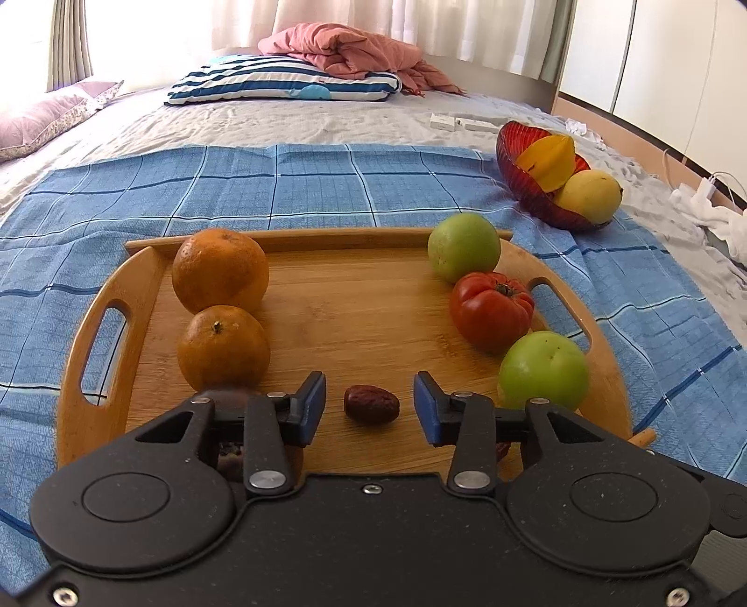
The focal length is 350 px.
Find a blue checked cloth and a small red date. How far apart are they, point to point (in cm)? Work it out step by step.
Blue checked cloth: at (280, 187), depth ~ 38.7 cm
Small red date: at (372, 404), depth ~ 17.8 cm
Difference in the image plane ~ 21.3 cm
Depth difference = 38.7 - 17.8 = 20.9 cm
Distance = sqrt(difference in the image plane**2 + depth difference**2) = sqrt(21.3**2 + 20.9**2) = 29.8 cm
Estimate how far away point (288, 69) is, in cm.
81.8
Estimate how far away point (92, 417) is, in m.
0.137
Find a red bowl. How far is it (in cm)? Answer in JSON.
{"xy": [518, 173], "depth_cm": 40.9}
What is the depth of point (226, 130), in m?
0.591
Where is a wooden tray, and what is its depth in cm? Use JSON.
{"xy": [107, 397], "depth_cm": 15.6}
